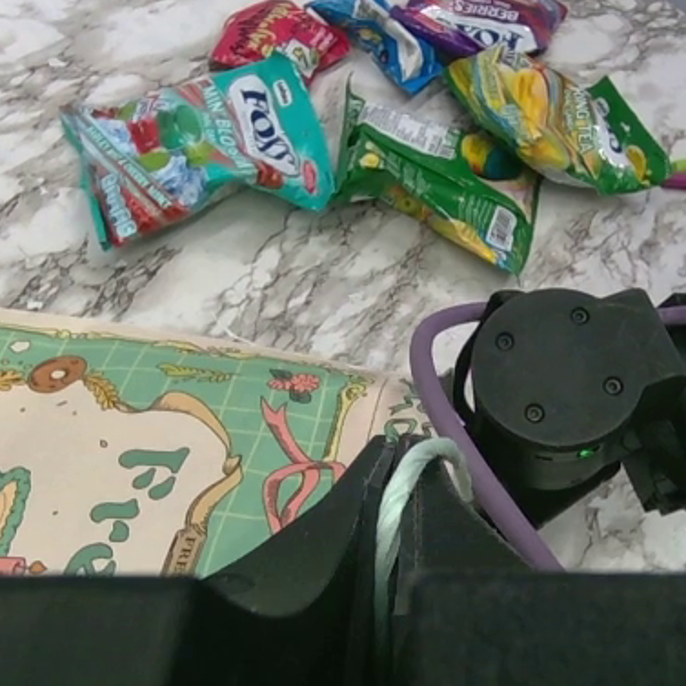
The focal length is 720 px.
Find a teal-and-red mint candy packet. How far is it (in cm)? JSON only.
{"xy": [164, 153], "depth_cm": 42.9}
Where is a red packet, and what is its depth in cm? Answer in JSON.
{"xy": [273, 24], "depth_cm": 52.4}
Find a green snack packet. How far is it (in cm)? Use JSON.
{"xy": [435, 171], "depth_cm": 49.1}
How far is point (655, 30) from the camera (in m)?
0.681
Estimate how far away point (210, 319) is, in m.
0.436
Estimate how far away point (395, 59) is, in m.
0.546
